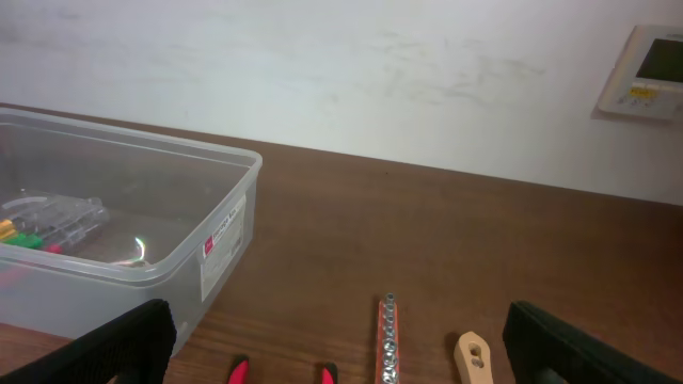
Comparing the wooden handle with the container at (x=126, y=202), the object farther away from the gripper's fingertips is the container.
the location of the container at (x=126, y=202) relative to the printed label at (x=221, y=244), in camera left/right, up/down, forward/back: 154 mm left, 30 mm up and 124 mm forward
